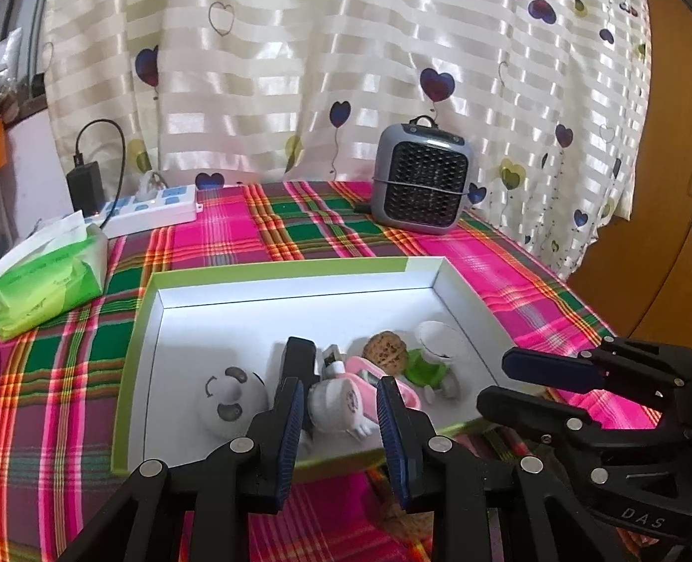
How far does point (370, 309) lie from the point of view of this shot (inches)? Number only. 9.6
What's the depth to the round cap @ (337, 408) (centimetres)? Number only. 13.5
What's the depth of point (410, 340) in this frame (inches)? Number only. 8.8
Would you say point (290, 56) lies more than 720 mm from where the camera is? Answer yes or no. no
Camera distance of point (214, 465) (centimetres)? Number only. 6.3
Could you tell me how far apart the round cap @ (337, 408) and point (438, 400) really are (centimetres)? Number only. 8.1
